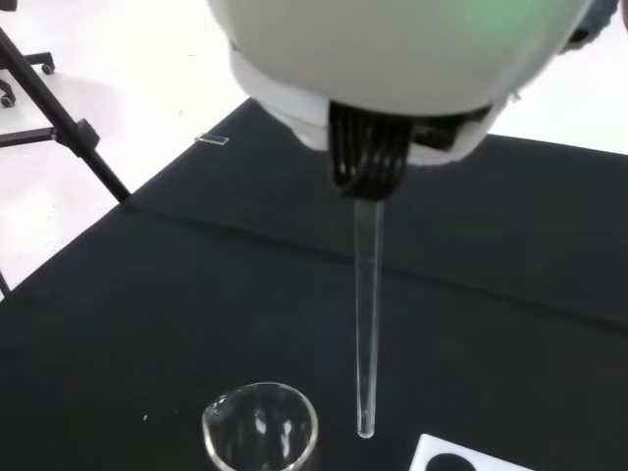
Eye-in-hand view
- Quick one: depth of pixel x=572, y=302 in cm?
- Roughly 57.2 centimetres from the viewpoint.
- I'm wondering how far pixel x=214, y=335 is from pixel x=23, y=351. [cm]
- About 16.9 centimetres, straight-line.
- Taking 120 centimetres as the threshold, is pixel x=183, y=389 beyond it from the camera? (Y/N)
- N
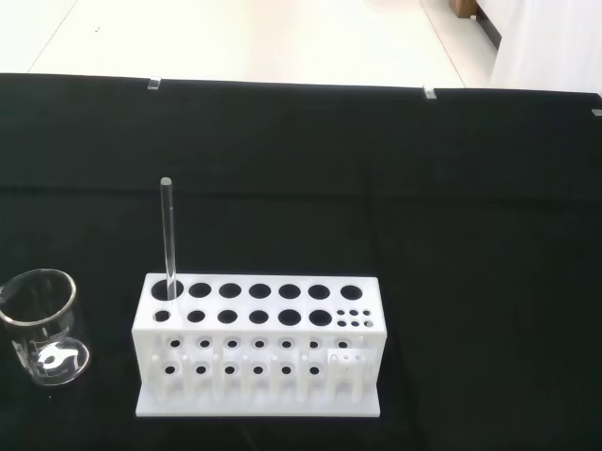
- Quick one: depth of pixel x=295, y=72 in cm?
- Roughly 259.8 centimetres from the viewpoint.
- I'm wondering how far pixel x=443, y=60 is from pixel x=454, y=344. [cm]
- About 244.4 centimetres, straight-line.
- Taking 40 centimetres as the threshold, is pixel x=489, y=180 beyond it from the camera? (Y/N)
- Y
